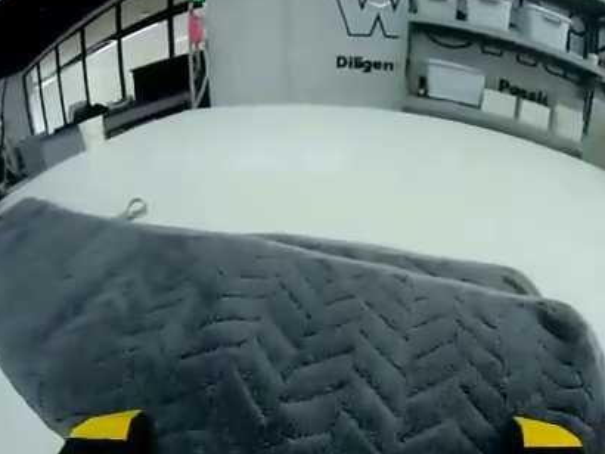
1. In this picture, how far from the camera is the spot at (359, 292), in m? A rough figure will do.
0.17 m
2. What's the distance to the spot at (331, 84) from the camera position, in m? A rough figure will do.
2.41 m
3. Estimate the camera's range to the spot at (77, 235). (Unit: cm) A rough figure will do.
25 cm
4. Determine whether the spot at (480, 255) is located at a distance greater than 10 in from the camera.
No
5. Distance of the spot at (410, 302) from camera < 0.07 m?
No
